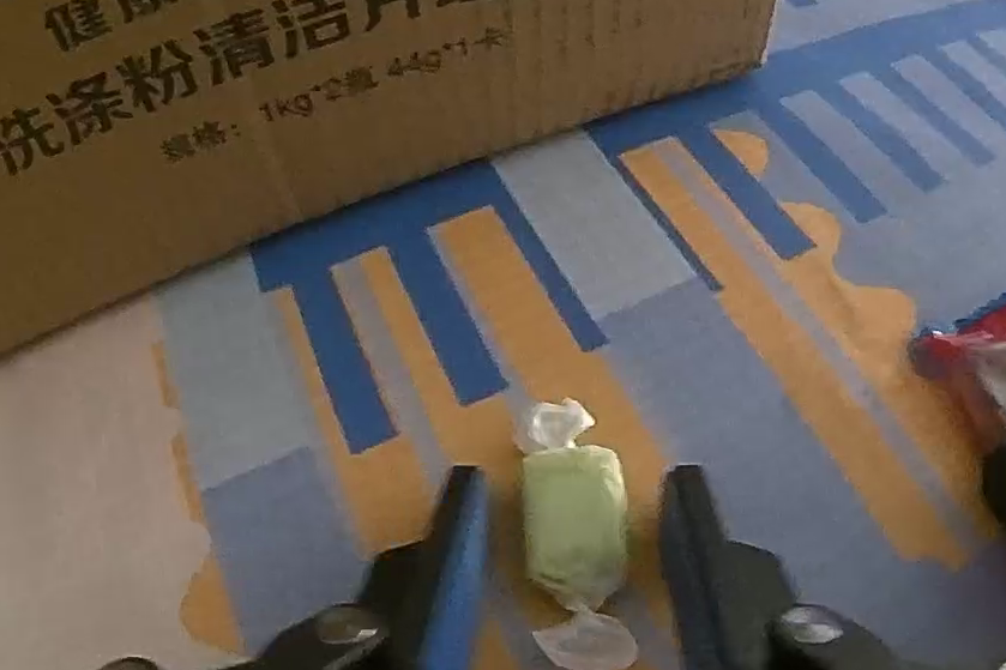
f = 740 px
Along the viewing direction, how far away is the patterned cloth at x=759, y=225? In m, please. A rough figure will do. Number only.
0.16

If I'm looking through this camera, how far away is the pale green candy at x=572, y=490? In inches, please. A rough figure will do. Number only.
5

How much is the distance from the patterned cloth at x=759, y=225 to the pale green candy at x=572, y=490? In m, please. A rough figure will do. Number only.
0.08

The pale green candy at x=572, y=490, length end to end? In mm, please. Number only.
27

